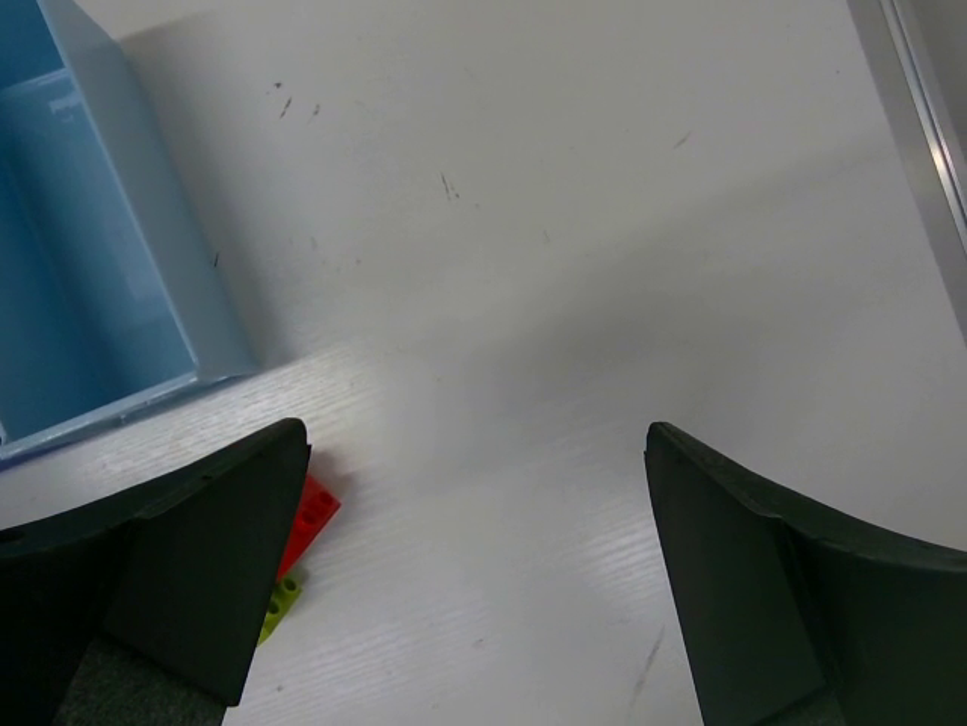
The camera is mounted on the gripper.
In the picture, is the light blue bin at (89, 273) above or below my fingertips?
Above
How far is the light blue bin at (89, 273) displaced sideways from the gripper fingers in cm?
18.4 cm to the left
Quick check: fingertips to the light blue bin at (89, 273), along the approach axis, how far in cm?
About 12.3 cm
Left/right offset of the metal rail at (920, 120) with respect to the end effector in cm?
24.6 cm to the right
